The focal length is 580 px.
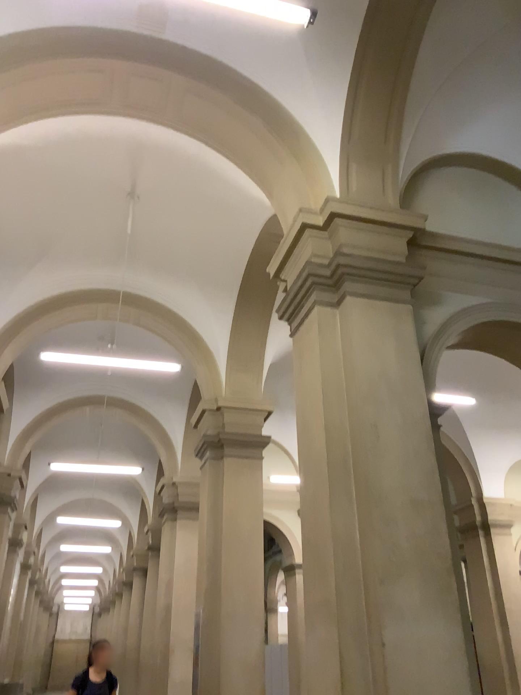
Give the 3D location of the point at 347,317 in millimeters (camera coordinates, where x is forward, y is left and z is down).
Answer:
(4219, -623, -204)

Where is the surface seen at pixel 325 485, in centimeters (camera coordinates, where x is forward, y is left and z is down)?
(385, -42, 93)

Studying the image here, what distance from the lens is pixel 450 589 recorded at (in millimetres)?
3492

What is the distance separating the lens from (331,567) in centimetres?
363

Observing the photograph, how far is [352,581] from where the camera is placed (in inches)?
140

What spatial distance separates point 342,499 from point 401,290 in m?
1.69

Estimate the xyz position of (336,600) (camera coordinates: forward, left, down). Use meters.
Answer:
(3.55, -0.46, 1.55)

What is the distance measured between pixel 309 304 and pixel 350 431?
3.69 ft

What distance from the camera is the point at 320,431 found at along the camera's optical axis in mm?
4043

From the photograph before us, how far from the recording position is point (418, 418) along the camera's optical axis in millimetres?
4020

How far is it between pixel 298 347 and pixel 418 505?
4.94 feet

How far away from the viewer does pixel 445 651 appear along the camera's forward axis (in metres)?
3.28

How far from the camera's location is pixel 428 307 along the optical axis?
4.72 m

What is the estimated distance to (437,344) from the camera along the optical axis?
459 centimetres

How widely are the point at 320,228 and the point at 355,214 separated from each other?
12.1 inches

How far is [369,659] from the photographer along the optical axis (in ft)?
10.9
